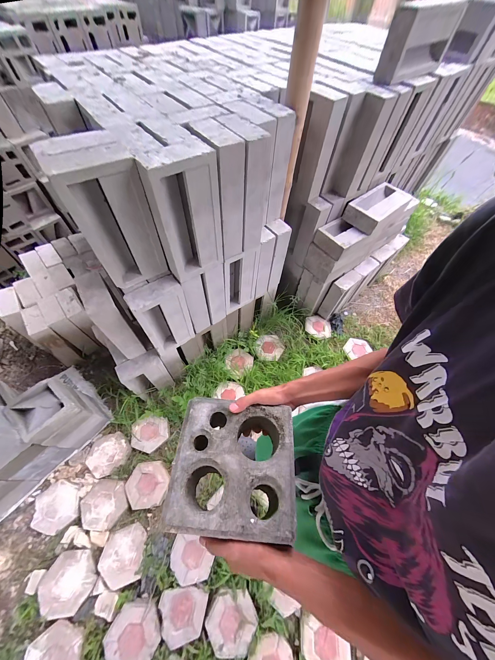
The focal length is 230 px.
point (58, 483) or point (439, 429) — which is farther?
point (58, 483)

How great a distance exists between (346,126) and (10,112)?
1706 millimetres

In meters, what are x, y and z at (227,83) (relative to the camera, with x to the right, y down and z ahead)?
(-0.074, -0.927, 0.861)

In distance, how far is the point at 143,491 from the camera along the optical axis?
1.14 m

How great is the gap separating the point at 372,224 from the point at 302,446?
1260mm

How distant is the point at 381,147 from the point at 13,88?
1892 millimetres

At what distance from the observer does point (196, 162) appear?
591 mm

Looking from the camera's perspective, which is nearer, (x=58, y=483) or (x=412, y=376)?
(x=412, y=376)

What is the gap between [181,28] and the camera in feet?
4.55

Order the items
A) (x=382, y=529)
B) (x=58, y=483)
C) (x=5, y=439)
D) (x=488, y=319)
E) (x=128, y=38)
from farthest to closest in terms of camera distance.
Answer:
(x=128, y=38), (x=58, y=483), (x=5, y=439), (x=382, y=529), (x=488, y=319)

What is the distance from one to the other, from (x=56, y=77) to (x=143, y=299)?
838 millimetres

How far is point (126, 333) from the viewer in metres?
0.96

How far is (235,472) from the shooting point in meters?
0.37

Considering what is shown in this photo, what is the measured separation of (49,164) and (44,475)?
1401 mm

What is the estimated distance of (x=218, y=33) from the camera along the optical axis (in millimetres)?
1258

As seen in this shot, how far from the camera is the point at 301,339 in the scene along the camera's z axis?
5.234 ft

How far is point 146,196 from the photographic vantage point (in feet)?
2.06

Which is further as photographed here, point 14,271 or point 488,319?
point 14,271

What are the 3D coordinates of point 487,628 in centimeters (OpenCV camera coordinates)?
(14.8, 18.5, 14.1)

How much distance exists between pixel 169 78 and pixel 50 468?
1811mm

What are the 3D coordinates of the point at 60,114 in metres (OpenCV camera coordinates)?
(-0.597, -0.689, 0.731)

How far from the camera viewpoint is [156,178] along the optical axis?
58.2 centimetres

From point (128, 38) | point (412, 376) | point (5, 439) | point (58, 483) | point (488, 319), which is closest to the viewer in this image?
point (488, 319)
